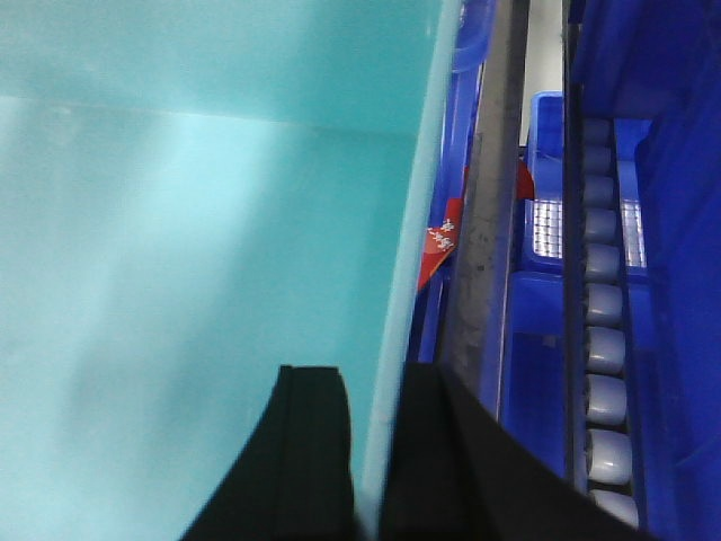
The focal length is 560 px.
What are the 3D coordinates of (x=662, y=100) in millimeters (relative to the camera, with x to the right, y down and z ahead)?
(247, -123, 458)

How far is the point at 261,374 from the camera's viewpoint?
0.694ft

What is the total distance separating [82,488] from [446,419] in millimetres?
167

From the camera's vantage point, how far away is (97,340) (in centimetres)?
21.6

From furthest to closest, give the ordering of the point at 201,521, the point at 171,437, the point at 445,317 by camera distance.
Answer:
the point at 445,317
the point at 171,437
the point at 201,521

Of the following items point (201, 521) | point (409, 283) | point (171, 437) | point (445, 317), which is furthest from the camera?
point (445, 317)

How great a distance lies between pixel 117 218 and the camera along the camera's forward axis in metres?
0.23

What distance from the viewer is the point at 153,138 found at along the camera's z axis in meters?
0.24

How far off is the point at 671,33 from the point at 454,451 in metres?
0.43

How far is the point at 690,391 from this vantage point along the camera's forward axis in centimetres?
32.3

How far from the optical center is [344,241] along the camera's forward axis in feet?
0.72

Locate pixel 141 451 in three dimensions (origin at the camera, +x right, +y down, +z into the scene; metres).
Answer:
(-0.080, 0.073, 0.205)

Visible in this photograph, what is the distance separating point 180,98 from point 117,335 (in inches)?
4.04

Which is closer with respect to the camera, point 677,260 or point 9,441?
point 9,441

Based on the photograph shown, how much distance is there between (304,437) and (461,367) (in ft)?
0.83

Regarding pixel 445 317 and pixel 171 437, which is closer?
pixel 171 437

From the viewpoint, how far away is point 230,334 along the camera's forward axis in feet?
0.70

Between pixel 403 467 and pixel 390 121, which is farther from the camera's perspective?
pixel 390 121

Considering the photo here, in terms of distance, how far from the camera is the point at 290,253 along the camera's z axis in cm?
22.0

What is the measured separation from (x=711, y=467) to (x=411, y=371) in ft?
0.86

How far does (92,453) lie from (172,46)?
0.530ft

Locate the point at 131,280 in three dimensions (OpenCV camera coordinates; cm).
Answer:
(-8.9, 1.1, 21.8)

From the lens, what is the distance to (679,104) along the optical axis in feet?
1.38
